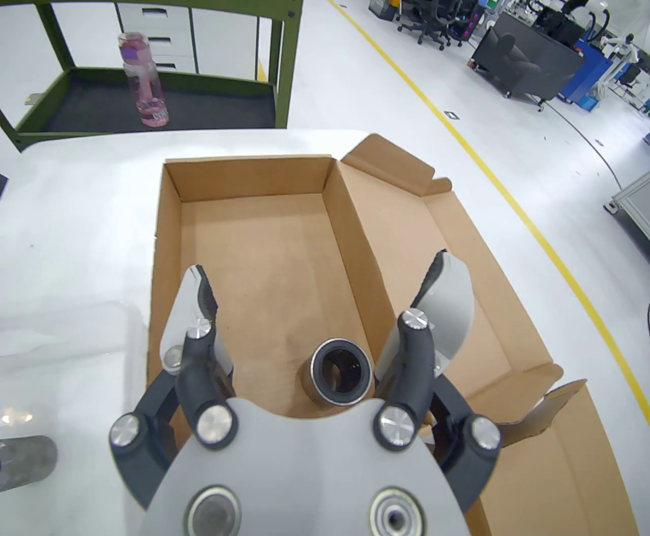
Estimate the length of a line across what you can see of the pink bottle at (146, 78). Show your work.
True size ≈ 7.6 cm
Edges: (129, 83), (158, 75)
Size in pixels = √((158 - 129)² + (83 - 75)²) = 30 px
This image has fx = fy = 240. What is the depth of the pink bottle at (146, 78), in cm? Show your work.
Depth = focal length × true size / size in pixels = 240 × 7.6 / 30 = 60.8 cm
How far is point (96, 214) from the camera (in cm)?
30.9
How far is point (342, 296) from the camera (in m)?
0.305
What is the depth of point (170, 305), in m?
0.242
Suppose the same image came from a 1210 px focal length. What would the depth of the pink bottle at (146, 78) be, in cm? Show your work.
Depth = focal length × true size / size in pixels = 1210 × 7.6 / 30 = 306.5 cm
